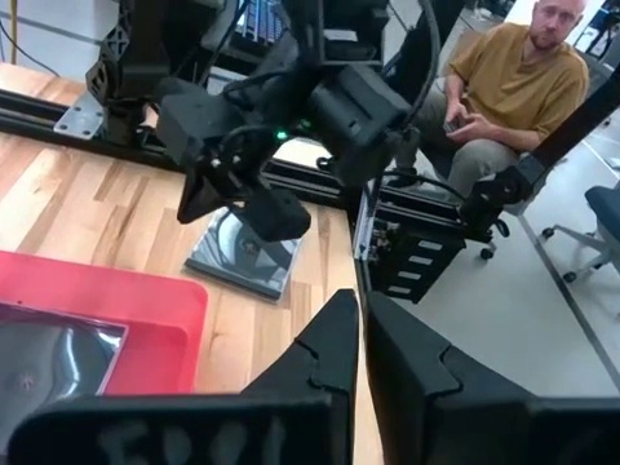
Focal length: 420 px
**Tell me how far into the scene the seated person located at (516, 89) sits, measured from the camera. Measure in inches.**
66.1 in

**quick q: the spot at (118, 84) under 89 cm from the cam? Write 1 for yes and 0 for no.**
1

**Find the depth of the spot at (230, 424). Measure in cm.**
3.5 cm

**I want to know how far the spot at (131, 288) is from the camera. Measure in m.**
0.422 m

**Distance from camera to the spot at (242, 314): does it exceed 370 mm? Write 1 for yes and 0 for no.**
1

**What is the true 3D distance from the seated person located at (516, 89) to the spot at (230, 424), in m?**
1.948 m

